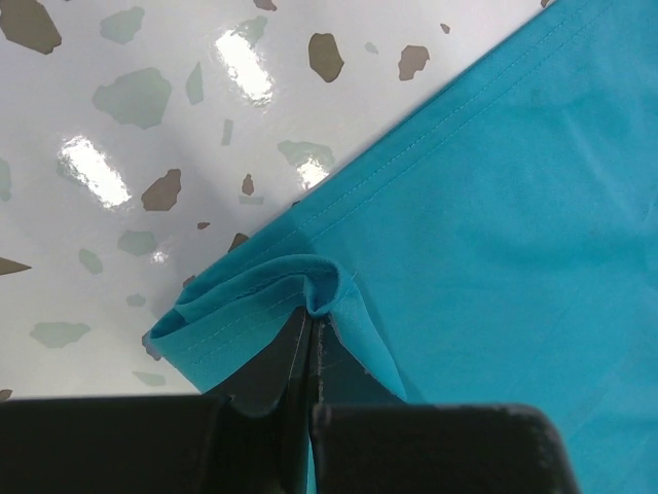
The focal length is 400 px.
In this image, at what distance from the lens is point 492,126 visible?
189 millimetres

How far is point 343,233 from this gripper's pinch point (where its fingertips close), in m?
0.052

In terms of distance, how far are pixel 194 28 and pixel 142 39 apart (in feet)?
0.065

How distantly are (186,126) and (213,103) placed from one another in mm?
14

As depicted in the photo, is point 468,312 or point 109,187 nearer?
point 109,187

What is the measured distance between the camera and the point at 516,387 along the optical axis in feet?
0.769

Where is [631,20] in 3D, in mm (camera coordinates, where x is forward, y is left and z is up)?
(193, -143, 111)

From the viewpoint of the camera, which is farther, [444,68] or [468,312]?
[468,312]

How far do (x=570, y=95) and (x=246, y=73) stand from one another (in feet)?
0.508

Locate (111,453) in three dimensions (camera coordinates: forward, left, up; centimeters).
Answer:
(3.0, 1.7, -1.6)

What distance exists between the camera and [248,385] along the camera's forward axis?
0.258 ft

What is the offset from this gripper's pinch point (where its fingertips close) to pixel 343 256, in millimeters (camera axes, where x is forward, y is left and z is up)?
(41, -12, 21)

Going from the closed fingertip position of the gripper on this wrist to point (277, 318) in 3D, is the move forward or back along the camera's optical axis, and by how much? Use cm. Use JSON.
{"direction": "forward", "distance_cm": 3.0}

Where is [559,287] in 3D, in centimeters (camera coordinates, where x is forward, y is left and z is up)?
(22.5, -12.7, -2.1)

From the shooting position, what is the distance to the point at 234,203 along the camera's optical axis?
17.1cm

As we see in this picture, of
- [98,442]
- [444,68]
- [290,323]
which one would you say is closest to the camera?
[98,442]

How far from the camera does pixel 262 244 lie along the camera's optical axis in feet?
0.581

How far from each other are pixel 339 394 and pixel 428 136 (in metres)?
0.141

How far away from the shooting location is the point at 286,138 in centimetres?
17.0

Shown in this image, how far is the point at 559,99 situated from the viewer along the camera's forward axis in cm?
19.3

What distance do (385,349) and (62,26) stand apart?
0.191m

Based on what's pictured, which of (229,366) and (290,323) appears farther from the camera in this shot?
(229,366)

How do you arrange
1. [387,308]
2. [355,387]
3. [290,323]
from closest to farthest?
[355,387]
[290,323]
[387,308]

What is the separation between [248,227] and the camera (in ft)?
0.575

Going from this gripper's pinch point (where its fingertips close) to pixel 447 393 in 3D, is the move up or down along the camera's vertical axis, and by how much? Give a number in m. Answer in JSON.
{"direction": "down", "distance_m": 0.056}

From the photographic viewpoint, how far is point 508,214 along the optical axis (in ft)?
0.663

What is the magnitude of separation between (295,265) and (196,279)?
4.5 cm
